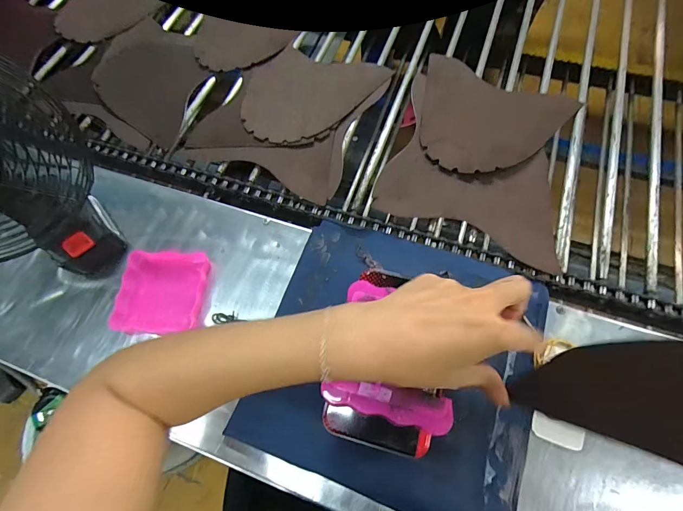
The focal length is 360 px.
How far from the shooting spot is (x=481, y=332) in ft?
0.736

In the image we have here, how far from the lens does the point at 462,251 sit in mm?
494

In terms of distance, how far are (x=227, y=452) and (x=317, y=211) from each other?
329 millimetres

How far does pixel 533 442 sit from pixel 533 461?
18 mm

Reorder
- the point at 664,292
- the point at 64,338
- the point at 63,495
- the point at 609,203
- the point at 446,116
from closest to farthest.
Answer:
the point at 63,495
the point at 64,338
the point at 609,203
the point at 446,116
the point at 664,292

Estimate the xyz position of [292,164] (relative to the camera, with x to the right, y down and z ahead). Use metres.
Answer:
(-0.077, -0.143, 0.565)

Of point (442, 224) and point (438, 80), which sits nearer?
point (442, 224)

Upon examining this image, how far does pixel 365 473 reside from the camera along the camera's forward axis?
38.2cm

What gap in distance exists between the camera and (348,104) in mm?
608

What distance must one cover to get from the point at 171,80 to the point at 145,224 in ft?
0.977

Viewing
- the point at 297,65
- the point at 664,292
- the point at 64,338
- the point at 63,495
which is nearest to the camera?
the point at 63,495

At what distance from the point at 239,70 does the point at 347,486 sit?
0.674 m

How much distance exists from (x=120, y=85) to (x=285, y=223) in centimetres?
43.0

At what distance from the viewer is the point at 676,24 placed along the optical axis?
65.3 centimetres

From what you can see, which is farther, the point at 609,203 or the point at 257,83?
the point at 257,83

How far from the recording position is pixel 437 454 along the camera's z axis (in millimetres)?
378

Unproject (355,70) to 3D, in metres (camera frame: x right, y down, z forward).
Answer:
(0.026, -0.329, 0.635)

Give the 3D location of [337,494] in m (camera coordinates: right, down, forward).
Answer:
(-0.004, 0.250, 0.374)

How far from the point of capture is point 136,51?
0.663 m

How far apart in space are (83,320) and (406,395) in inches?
16.90

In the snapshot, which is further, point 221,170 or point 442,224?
point 221,170

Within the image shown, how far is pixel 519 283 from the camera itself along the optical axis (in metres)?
0.250

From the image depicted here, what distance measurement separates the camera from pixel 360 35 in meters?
0.686
